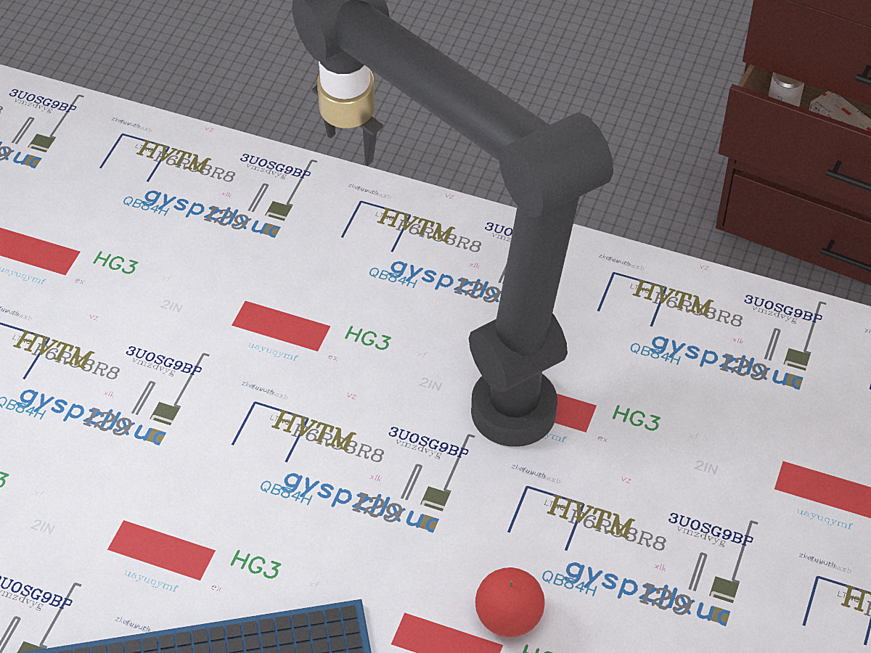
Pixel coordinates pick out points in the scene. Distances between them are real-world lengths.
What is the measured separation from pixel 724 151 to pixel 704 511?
1027mm

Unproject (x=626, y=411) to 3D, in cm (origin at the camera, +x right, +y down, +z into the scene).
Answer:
(23.9, 10.7, 237.4)

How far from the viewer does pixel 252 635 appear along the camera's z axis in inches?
85.10

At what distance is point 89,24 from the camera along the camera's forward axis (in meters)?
3.866

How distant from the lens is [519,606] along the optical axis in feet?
6.978

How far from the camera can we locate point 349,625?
7.109ft

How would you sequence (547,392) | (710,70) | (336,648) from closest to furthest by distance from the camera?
1. (336,648)
2. (547,392)
3. (710,70)

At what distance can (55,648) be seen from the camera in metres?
2.151

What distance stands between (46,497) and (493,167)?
154.3cm

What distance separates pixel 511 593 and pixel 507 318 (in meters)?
0.312

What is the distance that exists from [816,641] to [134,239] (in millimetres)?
1034

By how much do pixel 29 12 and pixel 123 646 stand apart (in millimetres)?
2063

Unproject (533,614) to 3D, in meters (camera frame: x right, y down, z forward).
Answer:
(0.110, 0.323, 2.136)

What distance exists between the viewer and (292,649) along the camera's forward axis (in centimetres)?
214.8

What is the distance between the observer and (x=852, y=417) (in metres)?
2.371

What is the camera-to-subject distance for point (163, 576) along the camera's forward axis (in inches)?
87.60

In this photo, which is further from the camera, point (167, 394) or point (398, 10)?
point (398, 10)

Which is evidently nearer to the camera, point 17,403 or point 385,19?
point 385,19

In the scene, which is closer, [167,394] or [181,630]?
[181,630]

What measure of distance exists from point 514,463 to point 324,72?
52.9 cm

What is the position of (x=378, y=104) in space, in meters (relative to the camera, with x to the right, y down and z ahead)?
(-0.112, -0.435, 3.730)

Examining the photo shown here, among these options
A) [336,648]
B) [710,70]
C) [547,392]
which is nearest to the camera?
[336,648]

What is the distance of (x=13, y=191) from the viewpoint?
2596 millimetres
